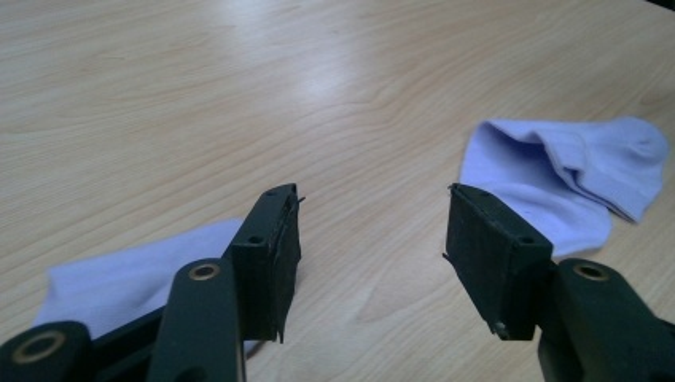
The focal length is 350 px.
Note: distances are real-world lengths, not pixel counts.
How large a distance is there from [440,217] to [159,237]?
0.501 feet

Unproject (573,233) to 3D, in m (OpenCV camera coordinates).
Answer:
(0.127, 0.022, 0.184)

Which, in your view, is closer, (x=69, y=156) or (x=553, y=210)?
(x=553, y=210)

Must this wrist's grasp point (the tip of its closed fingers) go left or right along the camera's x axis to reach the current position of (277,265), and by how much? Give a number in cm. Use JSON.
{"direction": "left", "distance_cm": 2.2}

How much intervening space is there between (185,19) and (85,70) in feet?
0.332

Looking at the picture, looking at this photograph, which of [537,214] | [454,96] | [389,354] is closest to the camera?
[389,354]

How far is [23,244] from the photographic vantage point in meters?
0.179

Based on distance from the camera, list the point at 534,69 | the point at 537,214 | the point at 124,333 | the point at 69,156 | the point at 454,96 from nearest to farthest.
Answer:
the point at 124,333 → the point at 537,214 → the point at 69,156 → the point at 454,96 → the point at 534,69

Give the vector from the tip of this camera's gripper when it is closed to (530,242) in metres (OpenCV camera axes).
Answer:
(0.030, 0.003, -0.043)

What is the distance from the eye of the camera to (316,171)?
21.3 cm

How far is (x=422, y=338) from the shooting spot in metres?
0.154

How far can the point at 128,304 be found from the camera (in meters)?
0.139

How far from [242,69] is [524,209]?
227 mm

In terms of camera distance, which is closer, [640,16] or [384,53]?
[384,53]

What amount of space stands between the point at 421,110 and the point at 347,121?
0.054 metres

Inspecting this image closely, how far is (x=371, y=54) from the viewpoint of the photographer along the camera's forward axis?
0.292 metres

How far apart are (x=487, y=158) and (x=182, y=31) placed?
0.283 metres

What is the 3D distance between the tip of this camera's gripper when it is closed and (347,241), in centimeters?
7.2

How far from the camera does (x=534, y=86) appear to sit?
26.8cm

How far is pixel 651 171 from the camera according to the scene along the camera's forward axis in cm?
21.0

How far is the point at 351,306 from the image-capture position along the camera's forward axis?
16.2cm

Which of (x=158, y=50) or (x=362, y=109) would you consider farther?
(x=158, y=50)

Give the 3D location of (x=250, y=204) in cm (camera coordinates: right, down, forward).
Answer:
(-5.0, 0.8, 19.7)

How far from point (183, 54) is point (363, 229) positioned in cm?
22.1

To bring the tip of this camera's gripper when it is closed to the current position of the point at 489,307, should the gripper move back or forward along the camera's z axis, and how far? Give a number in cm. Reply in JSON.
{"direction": "back", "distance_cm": 3.7}

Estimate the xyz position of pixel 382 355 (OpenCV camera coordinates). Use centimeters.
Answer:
(2.0, 7.1, 14.9)

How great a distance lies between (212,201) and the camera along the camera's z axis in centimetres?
19.8
